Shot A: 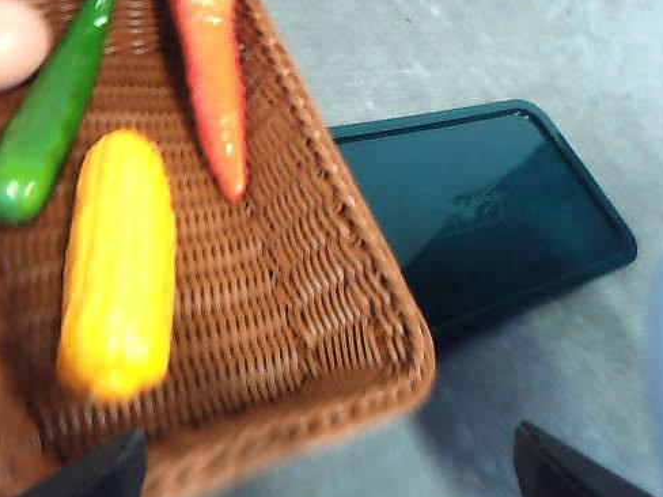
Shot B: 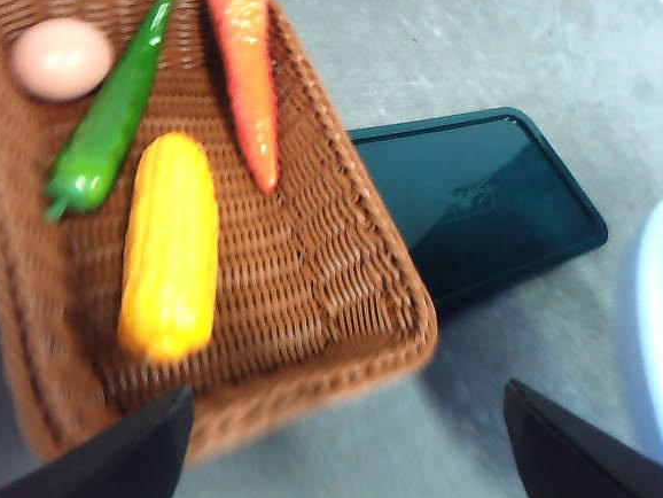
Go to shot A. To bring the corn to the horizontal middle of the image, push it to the right.
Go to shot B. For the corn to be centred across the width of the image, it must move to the right.
